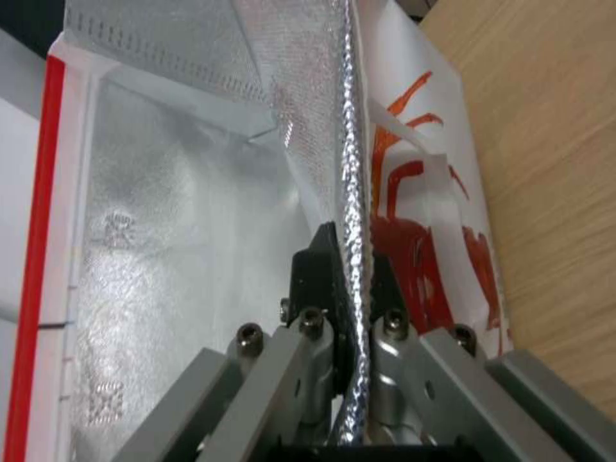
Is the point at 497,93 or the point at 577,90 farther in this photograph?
the point at 497,93

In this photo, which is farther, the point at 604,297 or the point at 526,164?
the point at 526,164

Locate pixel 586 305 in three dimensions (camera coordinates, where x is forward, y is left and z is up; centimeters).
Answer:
(23.9, -21.7, -4.3)

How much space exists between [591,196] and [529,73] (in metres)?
0.145

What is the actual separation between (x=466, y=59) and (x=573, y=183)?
0.758 ft

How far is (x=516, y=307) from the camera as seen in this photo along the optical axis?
0.922 ft

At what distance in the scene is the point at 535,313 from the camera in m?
0.267

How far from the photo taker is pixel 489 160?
0.357 metres

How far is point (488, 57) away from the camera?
1.347 feet

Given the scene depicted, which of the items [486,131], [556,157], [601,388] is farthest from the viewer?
[486,131]

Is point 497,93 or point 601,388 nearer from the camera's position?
point 601,388

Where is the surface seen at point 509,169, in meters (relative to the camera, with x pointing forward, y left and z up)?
(0.331, -0.217, 0.049)

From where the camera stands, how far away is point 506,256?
0.304m

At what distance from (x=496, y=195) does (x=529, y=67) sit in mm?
123

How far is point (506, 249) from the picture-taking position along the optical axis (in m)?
0.306

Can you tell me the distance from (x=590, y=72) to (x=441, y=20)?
11.31 inches

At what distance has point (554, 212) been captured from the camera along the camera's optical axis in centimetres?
28.0

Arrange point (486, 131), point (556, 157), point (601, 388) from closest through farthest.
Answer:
point (601, 388) < point (556, 157) < point (486, 131)

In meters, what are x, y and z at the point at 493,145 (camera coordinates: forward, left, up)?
(0.358, -0.216, 0.074)

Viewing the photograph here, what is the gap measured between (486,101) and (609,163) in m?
0.155

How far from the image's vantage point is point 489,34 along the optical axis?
0.423 metres

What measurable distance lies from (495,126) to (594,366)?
0.219 m

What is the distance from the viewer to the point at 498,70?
38.9cm
